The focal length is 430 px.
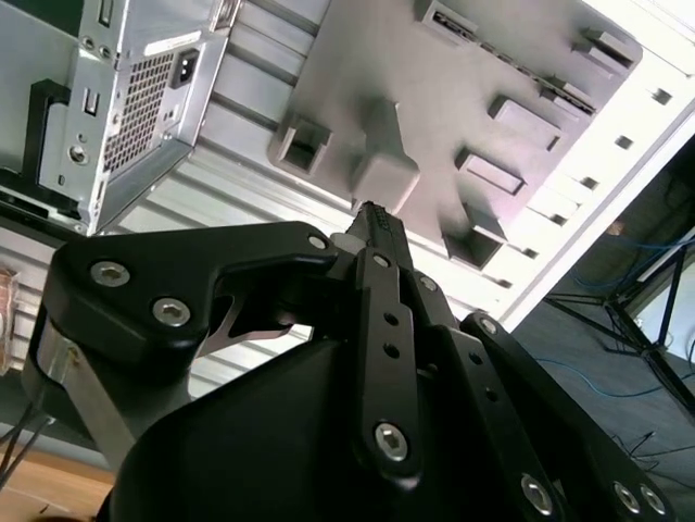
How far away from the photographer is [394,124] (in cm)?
27.8

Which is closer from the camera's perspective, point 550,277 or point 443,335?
point 443,335

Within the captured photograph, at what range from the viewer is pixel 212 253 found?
9.4 cm

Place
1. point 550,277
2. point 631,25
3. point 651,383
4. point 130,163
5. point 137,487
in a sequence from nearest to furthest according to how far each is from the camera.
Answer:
point 137,487 < point 130,163 < point 631,25 < point 550,277 < point 651,383

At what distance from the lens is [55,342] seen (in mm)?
78

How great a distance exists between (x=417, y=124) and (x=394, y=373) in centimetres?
29.2

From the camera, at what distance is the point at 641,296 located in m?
1.285

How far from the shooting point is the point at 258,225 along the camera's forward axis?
113 mm

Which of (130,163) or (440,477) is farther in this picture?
(130,163)

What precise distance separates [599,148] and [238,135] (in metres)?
0.298

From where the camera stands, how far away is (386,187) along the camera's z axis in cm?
22.1

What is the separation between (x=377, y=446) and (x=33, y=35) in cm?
21.7

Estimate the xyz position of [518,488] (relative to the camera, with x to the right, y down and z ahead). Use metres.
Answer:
(0.027, 0.036, 0.066)

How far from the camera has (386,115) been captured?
29.4 cm

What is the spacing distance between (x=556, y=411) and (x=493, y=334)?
0.089 feet

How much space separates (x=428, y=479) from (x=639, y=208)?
1.457m

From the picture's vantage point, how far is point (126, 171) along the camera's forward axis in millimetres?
275

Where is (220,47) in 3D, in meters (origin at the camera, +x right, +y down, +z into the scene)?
(-0.092, -0.154, 0.313)

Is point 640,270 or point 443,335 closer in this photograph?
point 443,335

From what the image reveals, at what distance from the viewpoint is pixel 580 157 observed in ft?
1.161

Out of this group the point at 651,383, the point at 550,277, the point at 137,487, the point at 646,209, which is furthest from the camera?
the point at 651,383

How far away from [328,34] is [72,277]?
29.0cm

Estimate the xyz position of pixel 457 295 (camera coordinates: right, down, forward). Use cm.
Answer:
(11.2, 3.8, 43.2)
